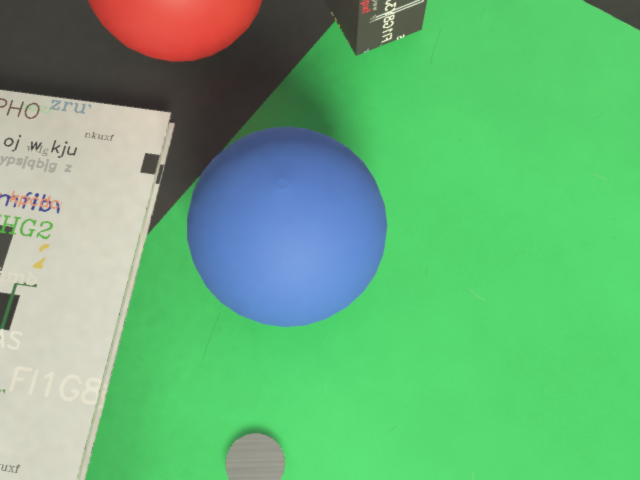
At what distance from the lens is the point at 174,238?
0.991ft

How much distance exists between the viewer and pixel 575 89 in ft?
1.07

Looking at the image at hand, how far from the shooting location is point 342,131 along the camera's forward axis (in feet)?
1.05

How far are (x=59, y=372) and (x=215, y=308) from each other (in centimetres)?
5.8

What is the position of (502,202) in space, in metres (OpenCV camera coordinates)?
(0.070, -0.014, 0.307)

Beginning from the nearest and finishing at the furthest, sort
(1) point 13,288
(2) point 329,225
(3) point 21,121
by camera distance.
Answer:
(2) point 329,225, (1) point 13,288, (3) point 21,121

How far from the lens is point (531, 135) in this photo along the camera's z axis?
0.32 meters

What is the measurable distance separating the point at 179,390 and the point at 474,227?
12.5 centimetres

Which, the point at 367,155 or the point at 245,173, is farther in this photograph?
the point at 367,155

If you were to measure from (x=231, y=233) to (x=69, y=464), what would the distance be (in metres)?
0.10

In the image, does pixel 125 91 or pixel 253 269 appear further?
pixel 125 91

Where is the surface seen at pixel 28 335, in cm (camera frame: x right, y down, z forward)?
(-10.2, 3.3, 27.8)

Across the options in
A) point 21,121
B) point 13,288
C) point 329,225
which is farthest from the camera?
point 21,121

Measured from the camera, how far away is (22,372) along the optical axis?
27.4 cm

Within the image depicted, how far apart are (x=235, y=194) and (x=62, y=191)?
0.09 metres

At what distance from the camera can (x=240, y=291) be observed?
0.24 metres

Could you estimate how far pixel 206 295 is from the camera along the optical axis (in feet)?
0.96

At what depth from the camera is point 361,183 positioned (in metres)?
0.25

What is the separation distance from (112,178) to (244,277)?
89mm

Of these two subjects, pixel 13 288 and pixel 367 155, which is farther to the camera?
pixel 367 155

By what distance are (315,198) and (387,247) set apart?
71 mm

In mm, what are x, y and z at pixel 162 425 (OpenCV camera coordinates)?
(-55, 64, 276)

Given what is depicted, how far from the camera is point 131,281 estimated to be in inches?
11.59
